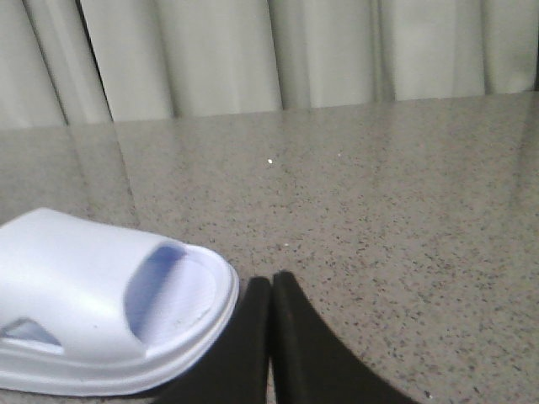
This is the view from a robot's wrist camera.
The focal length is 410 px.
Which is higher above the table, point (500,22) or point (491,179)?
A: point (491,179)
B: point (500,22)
B: point (500,22)
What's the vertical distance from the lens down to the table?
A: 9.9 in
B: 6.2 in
B: 6.2 in
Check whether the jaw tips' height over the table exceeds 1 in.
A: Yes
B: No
A: Yes
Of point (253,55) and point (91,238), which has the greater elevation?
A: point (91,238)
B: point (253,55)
B: point (253,55)
